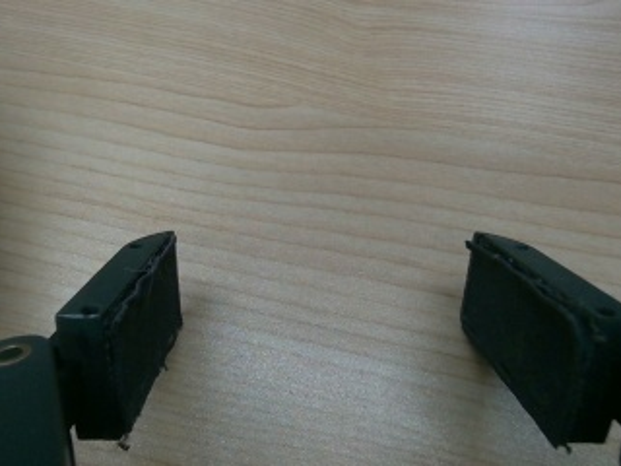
Depth reading at the surface at column 528, row 53?
=> 15.8 centimeters
Depth reading at the surface at column 14, row 53?
=> 14.8 centimeters
Depth reading at the surface at column 354, row 367?
=> 9.9 centimeters
Depth reading at the surface at column 78, row 261?
=> 10.8 centimeters
Depth reading at the surface at column 30, row 181?
=> 12.0 centimeters
Depth reading at the surface at column 208, row 270?
=> 10.9 centimeters
Depth of the surface at column 311, row 103 from the viewer?
=> 14.1 centimeters
Tell me the distance between the surface at column 208, row 270 and the surface at column 528, row 53.
=> 13.9 centimeters
